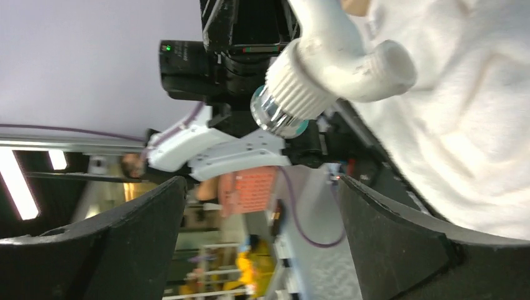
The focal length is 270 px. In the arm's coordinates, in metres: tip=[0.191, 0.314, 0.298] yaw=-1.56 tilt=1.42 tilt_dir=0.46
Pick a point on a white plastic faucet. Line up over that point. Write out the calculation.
White plastic faucet: at (355, 78)
Spot straight below the gripper: (529, 190)
Offset right in the image ≈ 0.050 m (as if seen from straight overhead; perspective puts the point's pixel left of the landing spot)
Offset up in the image ≈ 0.041 m
Image right, in the arm's axes = (cos(yaw), sin(yaw)) = (cos(-1.56), sin(-1.56)) = (0.011, -1.000)
Image up, in the arm's axes = (-sin(yaw), cos(yaw)) = (1.000, 0.011)
Move = offset right · image right + offset up · image up = 0.050 · (0.011, -1.000) + 0.041 · (1.000, 0.011) = (0.042, -0.050) m
New position = tip + move = (0.191, 0.314) + (0.042, -0.050) = (0.233, 0.264) m
Distance to move = √(0.042² + (-0.050)²) = 0.065 m
Lined up before moving (within 0.02 m)? 0.065 ≥ 0.02, so no
